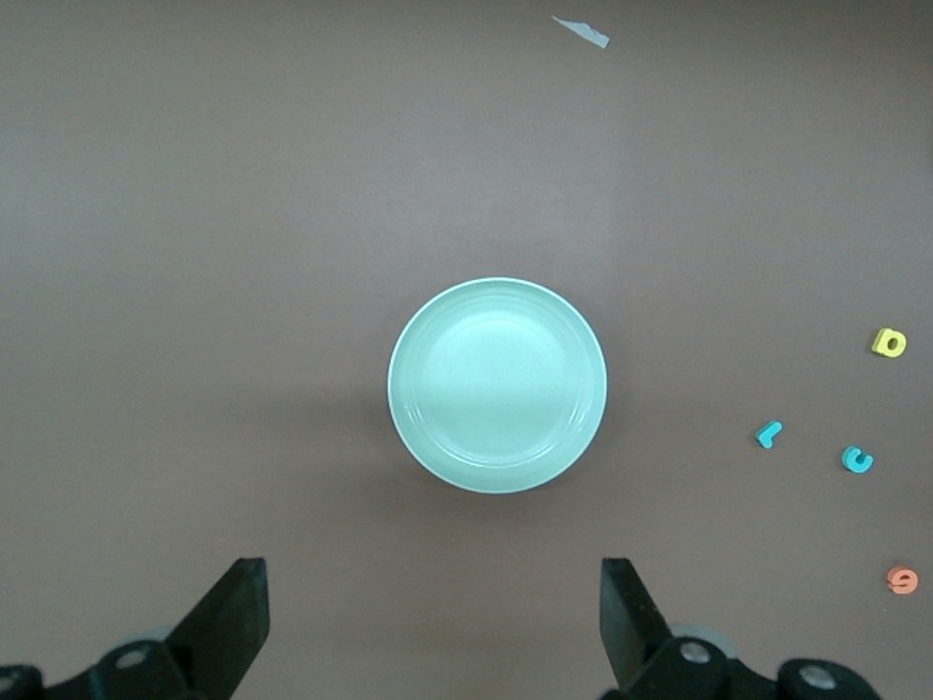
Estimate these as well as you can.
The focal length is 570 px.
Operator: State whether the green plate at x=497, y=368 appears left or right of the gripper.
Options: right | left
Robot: right
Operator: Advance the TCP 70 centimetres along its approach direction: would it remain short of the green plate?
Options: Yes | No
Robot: No
